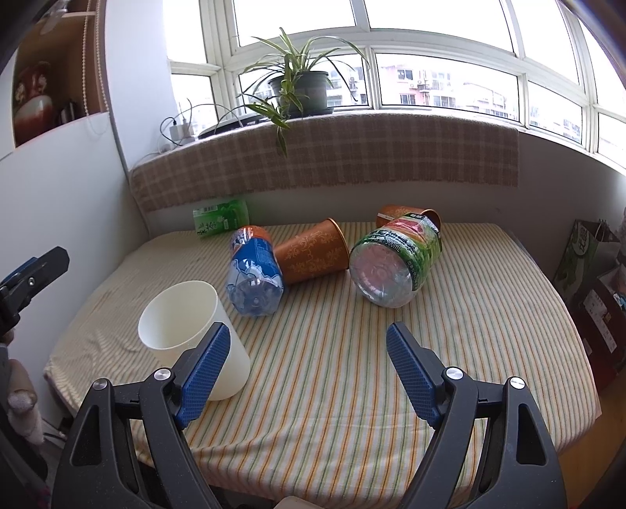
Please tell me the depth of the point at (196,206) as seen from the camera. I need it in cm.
It's about 51.8 cm away.
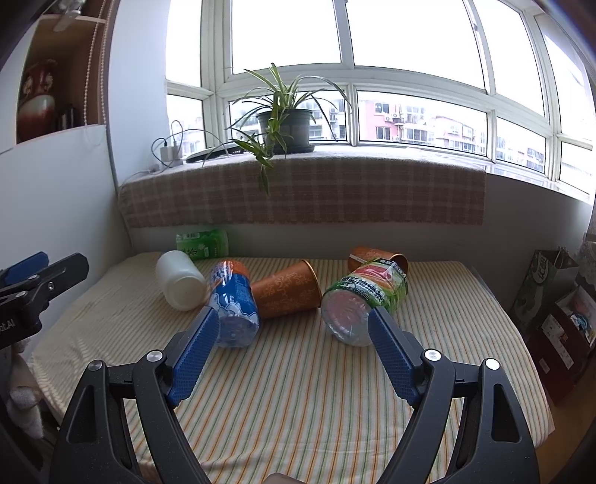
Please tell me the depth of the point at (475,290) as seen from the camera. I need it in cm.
It's about 30.4 cm away.
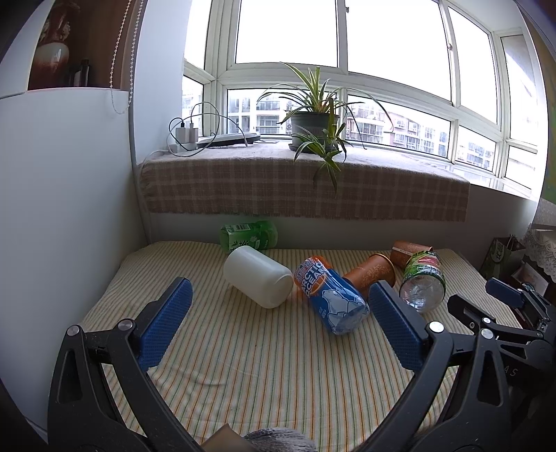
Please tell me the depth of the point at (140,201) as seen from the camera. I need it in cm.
It's about 47.9 cm away.
